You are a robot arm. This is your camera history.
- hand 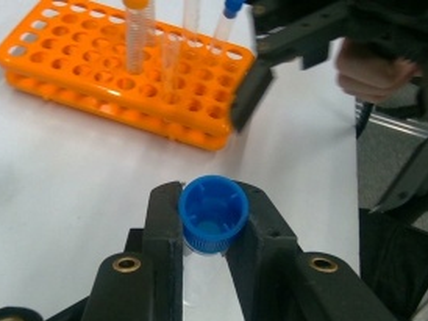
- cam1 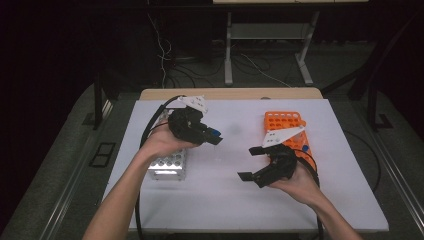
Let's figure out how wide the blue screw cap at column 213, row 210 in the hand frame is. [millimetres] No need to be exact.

18 millimeters

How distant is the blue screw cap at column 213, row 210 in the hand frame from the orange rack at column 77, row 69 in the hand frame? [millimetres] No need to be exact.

281 millimeters

